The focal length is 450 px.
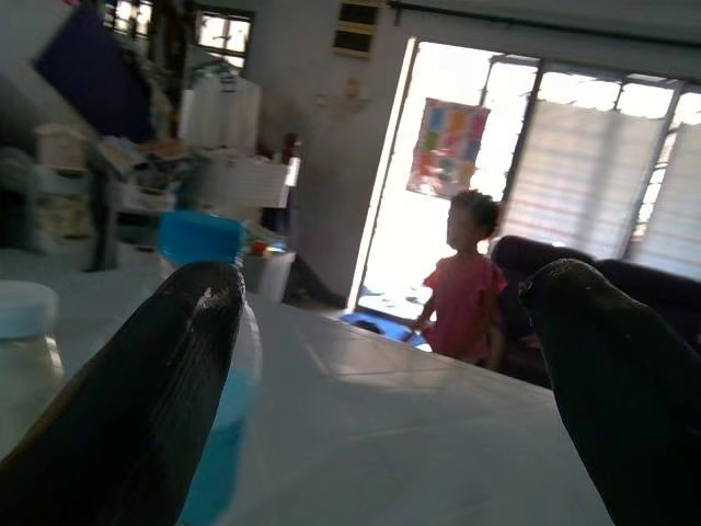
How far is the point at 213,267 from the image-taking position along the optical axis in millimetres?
91

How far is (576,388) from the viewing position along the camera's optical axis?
8.0 cm

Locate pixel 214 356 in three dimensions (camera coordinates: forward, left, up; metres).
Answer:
(0.079, 0.024, -0.018)

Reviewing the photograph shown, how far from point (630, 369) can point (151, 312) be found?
76 millimetres

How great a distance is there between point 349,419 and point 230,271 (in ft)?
1.393

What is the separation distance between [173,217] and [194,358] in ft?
0.366

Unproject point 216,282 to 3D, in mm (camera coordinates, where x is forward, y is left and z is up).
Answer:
(86, 26, -5)

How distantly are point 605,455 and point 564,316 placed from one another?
0.025 m

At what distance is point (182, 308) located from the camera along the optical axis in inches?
2.87

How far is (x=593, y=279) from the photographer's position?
0.087 m

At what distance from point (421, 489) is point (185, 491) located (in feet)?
1.198

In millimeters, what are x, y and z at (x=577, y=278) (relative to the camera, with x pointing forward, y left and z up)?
(89, -46, -4)

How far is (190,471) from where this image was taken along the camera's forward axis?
0.071 meters

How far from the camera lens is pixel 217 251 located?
0.563 feet

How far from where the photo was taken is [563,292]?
89mm

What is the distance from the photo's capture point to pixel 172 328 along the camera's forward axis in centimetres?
6.9

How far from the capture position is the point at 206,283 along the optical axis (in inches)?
3.28
